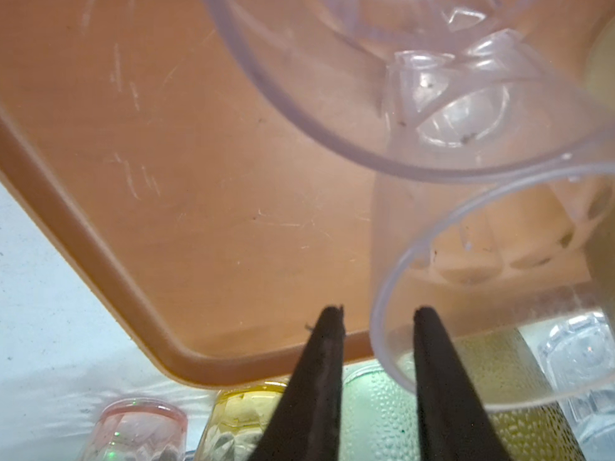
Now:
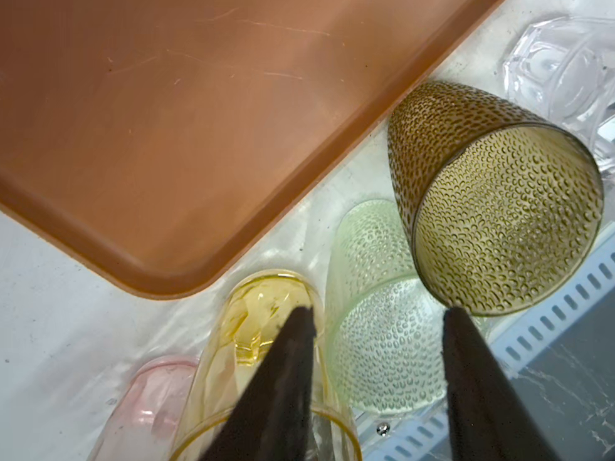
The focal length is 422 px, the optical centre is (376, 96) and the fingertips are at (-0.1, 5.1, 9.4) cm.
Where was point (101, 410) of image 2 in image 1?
[69, 413]
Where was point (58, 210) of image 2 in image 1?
[133, 287]
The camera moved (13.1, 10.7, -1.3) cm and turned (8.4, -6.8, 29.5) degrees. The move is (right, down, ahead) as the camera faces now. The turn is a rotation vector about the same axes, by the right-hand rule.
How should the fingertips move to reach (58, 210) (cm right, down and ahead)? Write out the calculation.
In image 1: (133, 287)
Lens distortion: small
Without the rotation = (133, 287) rotated by (-8.4, 6.8, -29.5) degrees = (318, 445)
Disparity in x = 318 - 58 = 260 px
Pixels from centre = 318 - 376 = -58 px
Depth = (focal length * move right - pixels from centre * move ahead) / disparity = (422 * 13.1 - (-58) * (-1.3)) / 260 = (5528.2 - 75.4) / 260 = 5452.8 / 260 = 21.0 cm
Right of the camera: about -15.9 cm
Down from the camera: about 5.3 cm
From the fingertips = (right, down, depth) - fingertips = (-15.9, 5.3, 21.0) - (-0.1, 5.1, 9.4) = (-15.8, 0.2, 11.6) cm
Between the fingers? no
